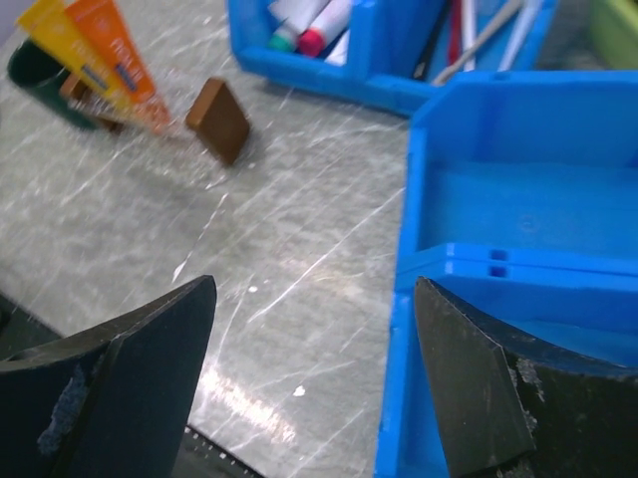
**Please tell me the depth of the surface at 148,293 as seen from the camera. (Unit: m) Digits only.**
0.410

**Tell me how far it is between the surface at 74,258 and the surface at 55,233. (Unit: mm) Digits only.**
48

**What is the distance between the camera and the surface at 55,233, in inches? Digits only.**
18.2

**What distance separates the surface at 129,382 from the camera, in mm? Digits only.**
85

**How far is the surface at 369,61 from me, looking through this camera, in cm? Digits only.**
37.1

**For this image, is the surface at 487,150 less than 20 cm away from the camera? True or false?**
false

